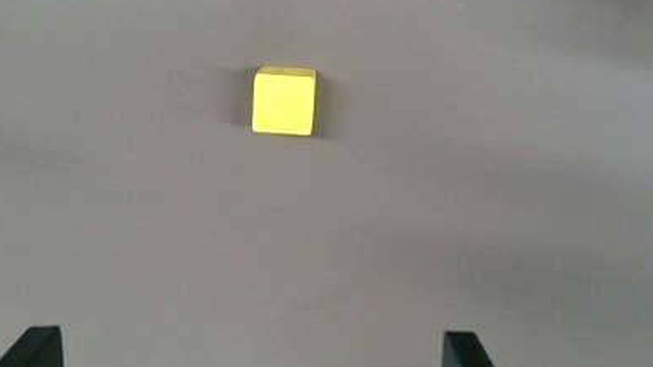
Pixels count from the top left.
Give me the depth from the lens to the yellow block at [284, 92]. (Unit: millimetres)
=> 531 mm
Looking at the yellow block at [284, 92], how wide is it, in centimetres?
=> 4.8 cm
